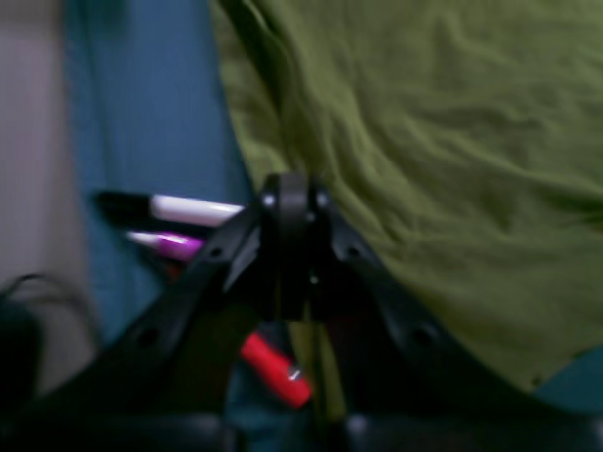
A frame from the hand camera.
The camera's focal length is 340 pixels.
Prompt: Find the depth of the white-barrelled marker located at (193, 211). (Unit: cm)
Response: 22.8 cm

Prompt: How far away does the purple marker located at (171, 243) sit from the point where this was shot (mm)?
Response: 222 mm

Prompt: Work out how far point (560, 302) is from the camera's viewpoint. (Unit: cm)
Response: 24.9 cm

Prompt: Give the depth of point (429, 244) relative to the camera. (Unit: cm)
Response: 25.1 cm

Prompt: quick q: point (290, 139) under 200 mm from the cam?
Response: no

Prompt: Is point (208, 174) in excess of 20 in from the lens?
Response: no

